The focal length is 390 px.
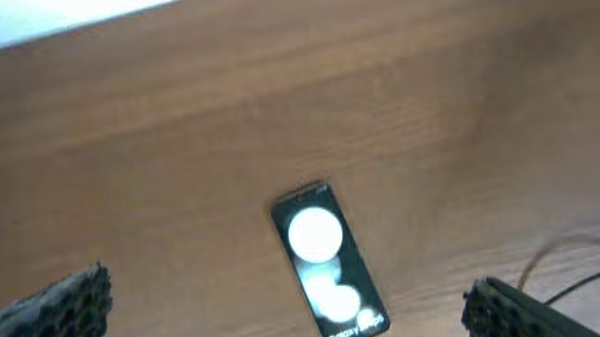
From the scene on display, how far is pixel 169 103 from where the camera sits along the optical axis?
0.45 meters

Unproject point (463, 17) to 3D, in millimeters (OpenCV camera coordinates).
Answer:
(195, -181, 456)

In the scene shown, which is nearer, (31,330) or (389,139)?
(31,330)

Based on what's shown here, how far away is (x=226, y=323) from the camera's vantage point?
0.41m

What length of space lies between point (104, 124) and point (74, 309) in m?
0.42

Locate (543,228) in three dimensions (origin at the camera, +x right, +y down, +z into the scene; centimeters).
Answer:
(26.0, 6.4, 41.6)

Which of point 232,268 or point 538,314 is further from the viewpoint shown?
point 232,268

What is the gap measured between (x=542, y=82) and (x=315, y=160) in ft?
0.90

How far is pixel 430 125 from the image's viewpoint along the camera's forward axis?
437mm

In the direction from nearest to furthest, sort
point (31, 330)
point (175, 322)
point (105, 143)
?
point (31, 330), point (175, 322), point (105, 143)

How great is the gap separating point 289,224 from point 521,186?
0.844 ft

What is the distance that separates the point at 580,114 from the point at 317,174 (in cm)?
30.3

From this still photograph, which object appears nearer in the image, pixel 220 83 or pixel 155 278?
pixel 155 278

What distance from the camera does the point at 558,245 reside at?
41.2cm

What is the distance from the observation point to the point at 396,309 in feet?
1.34

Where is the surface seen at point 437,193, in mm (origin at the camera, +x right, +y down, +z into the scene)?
(150, 27, 425)

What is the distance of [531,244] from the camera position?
1.357 feet

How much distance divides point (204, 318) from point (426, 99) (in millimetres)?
344

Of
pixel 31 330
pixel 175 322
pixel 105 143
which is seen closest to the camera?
pixel 31 330

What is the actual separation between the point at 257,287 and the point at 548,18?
1.504 feet

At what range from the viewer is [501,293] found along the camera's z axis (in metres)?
0.09

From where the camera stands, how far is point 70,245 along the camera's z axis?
430 mm

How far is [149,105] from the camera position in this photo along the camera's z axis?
45.3 centimetres
